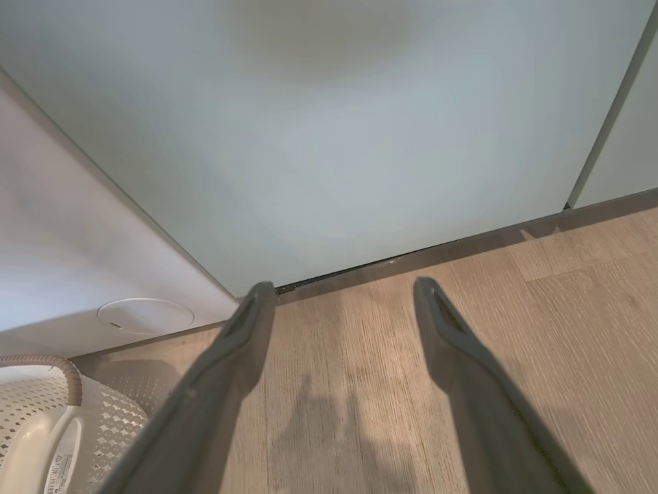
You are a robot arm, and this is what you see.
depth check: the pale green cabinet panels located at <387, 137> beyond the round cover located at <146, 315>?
No
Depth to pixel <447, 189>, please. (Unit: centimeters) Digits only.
32.7
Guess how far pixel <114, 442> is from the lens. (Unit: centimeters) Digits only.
36.6
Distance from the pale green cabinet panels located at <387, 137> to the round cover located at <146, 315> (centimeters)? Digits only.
37.1
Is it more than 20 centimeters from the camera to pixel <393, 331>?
Yes
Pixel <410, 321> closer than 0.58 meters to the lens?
Yes
